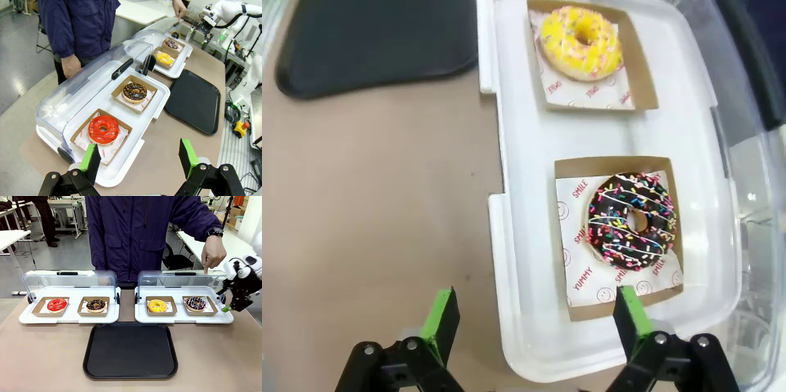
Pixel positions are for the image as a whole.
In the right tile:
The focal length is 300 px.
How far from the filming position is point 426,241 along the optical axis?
0.863ft

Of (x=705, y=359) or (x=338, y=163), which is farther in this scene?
(x=338, y=163)

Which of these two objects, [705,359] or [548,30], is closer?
[705,359]

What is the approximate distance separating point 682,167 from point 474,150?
8.35 inches

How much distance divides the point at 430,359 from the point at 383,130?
24.1 centimetres

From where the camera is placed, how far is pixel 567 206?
0.836 ft

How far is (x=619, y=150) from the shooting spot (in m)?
0.270

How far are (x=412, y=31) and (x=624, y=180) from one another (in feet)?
0.887

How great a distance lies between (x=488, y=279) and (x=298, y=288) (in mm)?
213

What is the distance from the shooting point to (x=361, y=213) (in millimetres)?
264

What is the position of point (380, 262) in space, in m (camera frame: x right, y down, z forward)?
(-0.131, 0.054, 0.259)

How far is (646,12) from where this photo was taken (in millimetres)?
290

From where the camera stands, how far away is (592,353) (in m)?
0.236

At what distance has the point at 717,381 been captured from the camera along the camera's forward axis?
64 millimetres

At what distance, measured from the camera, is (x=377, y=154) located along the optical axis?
0.267 meters

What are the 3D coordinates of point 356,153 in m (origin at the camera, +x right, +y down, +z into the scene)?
(-0.162, -0.052, 0.264)

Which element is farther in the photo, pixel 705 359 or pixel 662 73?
pixel 662 73
